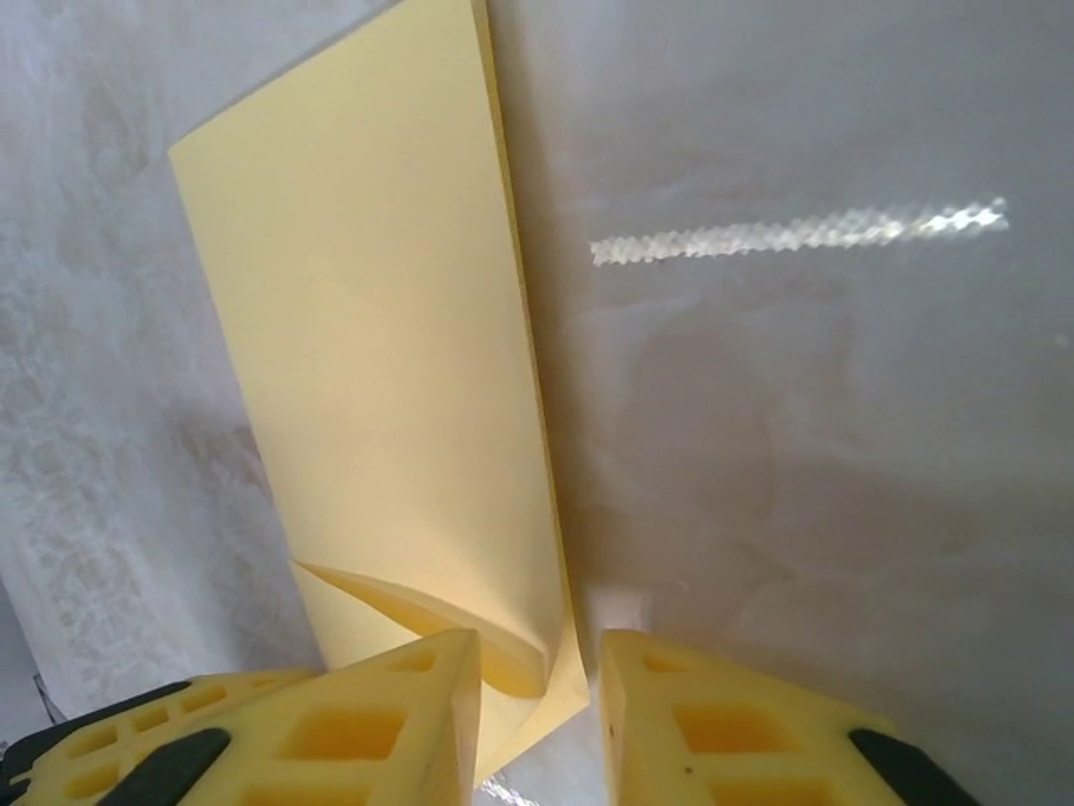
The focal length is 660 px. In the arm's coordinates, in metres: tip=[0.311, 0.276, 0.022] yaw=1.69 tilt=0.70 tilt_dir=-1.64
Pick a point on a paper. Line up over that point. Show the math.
Paper: at (371, 303)
Going straight down, the gripper lands at: (592, 617)
Gap right in the image ≈ -0.044 m
Gap up in the image ≈ 0.046 m
Image right, in the arm's axes = (cos(yaw), sin(yaw)) = (cos(1.69), sin(1.69)) = (-0.119, 0.993)
Image up, in the arm's axes = (-sin(yaw), cos(yaw)) = (-0.993, -0.119)
Move = gap right × image right + gap up × image up = -0.044 × (-0.119, 0.993) + 0.046 × (-0.993, -0.119) = (-0.040, -0.049) m
Target = tip + move = (0.311, 0.276) + (-0.040, -0.049) = (0.271, 0.227) m
Distance to move = √((-0.040)² + (-0.049)²) = 0.063 m
Already lined up (within 0.02 m)? 0.063 ≥ 0.02, so no
